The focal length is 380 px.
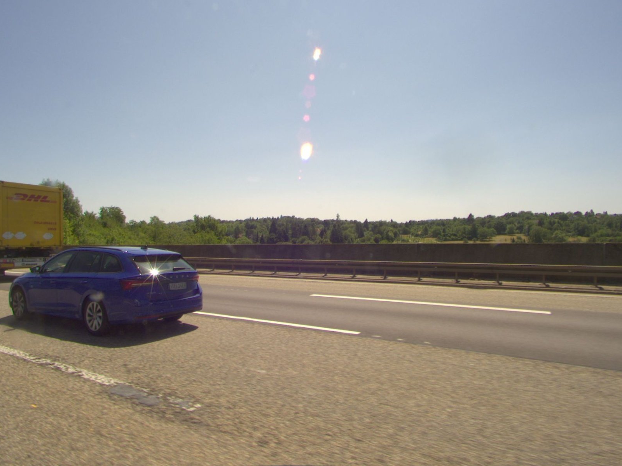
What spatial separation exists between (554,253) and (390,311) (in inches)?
322

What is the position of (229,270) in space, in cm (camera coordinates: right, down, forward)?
(-429, 189, 1991)

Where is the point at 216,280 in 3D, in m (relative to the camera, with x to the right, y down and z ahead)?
(-3.91, 1.92, 15.58)

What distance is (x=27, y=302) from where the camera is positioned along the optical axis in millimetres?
7220

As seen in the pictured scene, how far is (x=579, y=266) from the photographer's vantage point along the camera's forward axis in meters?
13.2

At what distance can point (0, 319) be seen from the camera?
7.43 m

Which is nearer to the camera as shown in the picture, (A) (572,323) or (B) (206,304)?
(B) (206,304)

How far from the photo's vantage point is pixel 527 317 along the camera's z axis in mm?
8120

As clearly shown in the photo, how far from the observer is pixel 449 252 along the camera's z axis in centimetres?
1519

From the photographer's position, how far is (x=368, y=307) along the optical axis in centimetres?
930

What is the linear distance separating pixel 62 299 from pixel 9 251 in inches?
492

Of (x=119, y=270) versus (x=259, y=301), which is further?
(x=259, y=301)

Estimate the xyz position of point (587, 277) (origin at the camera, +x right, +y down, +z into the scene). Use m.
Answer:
(8.43, 1.31, 12.21)

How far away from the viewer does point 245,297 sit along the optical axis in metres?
10.8

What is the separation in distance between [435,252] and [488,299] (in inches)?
193

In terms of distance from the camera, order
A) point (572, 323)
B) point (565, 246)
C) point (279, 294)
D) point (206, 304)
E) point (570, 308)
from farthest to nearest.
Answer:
point (565, 246) > point (279, 294) > point (570, 308) > point (572, 323) > point (206, 304)

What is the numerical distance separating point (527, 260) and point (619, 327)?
6.99 meters

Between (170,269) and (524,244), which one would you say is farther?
(524,244)

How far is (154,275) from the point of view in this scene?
5.83 meters

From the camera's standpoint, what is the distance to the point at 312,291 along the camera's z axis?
1243 cm

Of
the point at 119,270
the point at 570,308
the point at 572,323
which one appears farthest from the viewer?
the point at 570,308

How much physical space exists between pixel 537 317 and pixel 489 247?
6771mm

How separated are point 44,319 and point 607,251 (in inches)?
629
